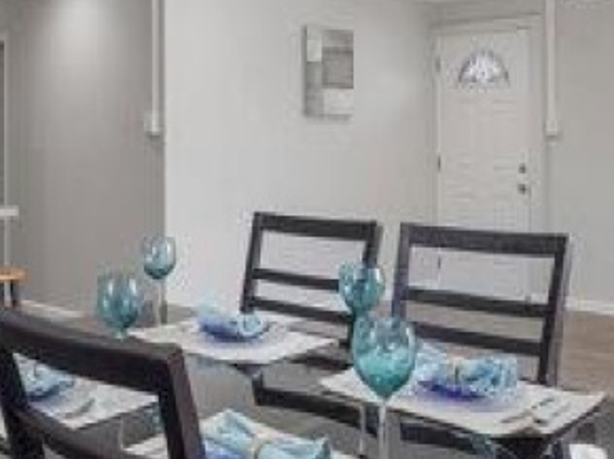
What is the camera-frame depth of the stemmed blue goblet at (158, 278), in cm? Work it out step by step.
Opposite edges: (159, 235), (159, 324)
Physical size parallel to the image plane ≈ 24.0 cm
Size in pixels = 324 − 235 = 89 px
Focal length ≈ 860 px
Distance = focal length × physical size ÷ size in pixels = 860 × 24.0 ÷ 89 = 231.9 cm
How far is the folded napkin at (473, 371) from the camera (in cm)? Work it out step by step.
Opposite edges: (415, 367), (519, 382)
Physical size parallel to the image plane ≈ 20.8 cm
Size in pixels = √((519 − 415)² + (382 − 367)²) = 105 px
Distance = focal length × physical size ÷ size in pixels = 860 × 20.8 ÷ 105 = 170.4 cm
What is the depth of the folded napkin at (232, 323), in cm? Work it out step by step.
Opposite edges: (196, 323), (268, 328)
Physical size parallel to the image plane ≈ 18.4 cm
Size in pixels = √((268 − 196)² + (328 − 323)²) = 72 px
Distance = focal length × physical size ÷ size in pixels = 860 × 18.4 ÷ 72 = 219.8 cm
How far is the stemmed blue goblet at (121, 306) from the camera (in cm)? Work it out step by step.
Opposite edges: (121, 271), (121, 334)
Physical size parallel to the image plane ≈ 14.9 cm
Size in pixels = 334 − 271 = 63 px
Distance = focal length × physical size ÷ size in pixels = 860 × 14.9 ÷ 63 = 203.4 cm
